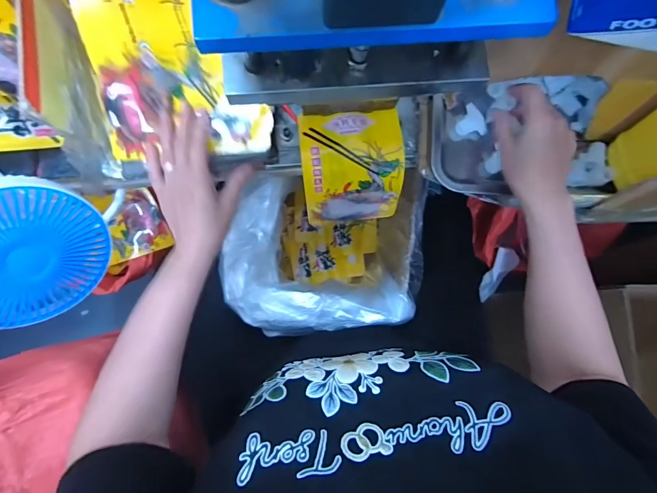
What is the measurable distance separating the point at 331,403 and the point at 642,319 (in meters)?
1.33

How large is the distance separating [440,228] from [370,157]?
1.106ft

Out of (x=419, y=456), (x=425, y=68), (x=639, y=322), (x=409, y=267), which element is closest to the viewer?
(x=419, y=456)

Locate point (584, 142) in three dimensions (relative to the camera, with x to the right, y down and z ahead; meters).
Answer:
(0.329, -0.133, 0.462)

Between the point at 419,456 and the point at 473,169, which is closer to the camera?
the point at 419,456

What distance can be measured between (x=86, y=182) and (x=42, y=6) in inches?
7.34

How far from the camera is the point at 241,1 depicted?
0.739 feet

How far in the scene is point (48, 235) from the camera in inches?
15.01

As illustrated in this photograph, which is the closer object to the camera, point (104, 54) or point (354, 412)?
point (354, 412)

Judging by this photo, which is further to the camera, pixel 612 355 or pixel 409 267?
pixel 409 267

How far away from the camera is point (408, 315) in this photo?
53.6 centimetres

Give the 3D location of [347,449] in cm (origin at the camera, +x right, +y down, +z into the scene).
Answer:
(1.3, 13.9, 24.3)

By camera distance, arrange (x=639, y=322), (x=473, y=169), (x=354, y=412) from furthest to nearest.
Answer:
(x=639, y=322) > (x=473, y=169) > (x=354, y=412)

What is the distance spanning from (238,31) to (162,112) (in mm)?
228

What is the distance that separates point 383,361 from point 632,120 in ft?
1.36

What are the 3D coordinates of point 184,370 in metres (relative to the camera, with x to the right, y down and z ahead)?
(-0.224, 0.194, 0.554)

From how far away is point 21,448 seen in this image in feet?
1.12

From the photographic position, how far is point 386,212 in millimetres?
482

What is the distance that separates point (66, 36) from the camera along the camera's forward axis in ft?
1.36

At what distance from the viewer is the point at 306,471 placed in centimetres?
23.1

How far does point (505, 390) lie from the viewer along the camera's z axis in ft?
0.90

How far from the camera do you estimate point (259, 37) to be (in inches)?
8.77

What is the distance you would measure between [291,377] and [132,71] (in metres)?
0.36
